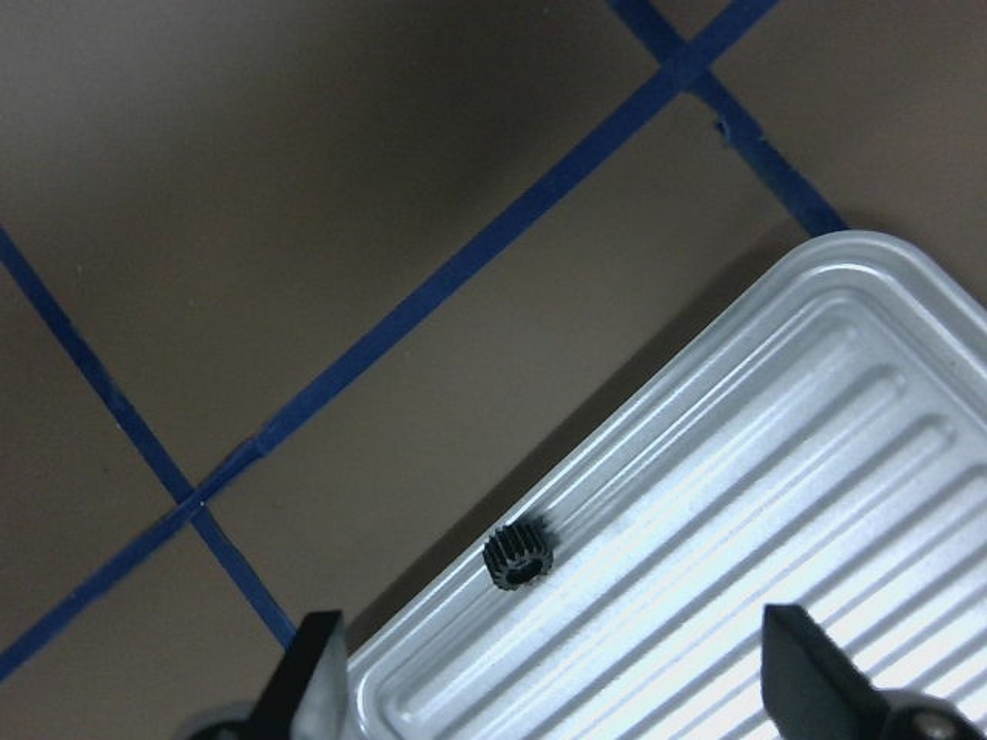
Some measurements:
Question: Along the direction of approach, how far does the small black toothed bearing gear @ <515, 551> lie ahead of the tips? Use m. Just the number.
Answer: 0.070

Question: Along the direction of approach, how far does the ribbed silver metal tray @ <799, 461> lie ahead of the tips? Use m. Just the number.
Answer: 0.068

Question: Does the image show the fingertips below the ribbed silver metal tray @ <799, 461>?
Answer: yes

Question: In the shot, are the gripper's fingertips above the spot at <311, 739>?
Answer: yes

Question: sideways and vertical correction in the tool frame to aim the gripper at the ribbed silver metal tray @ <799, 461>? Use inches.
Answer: right by 3.3, up by 0.9

